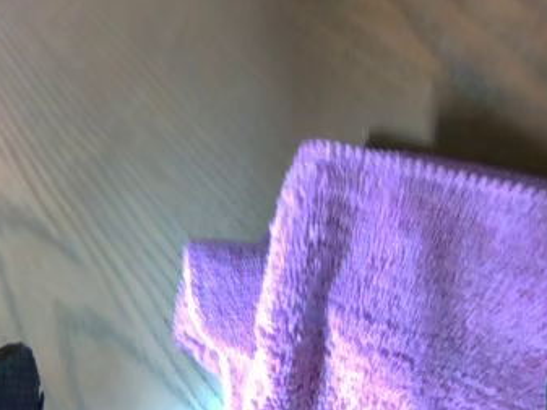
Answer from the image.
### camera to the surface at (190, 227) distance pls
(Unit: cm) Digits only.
25.1

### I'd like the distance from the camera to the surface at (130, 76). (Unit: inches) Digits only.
10.7

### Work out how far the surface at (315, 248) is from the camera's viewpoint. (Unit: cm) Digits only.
15.0

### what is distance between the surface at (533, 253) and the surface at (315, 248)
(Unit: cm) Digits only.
5.8

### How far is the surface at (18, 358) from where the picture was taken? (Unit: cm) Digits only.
9.0

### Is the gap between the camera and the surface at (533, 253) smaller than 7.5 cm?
no

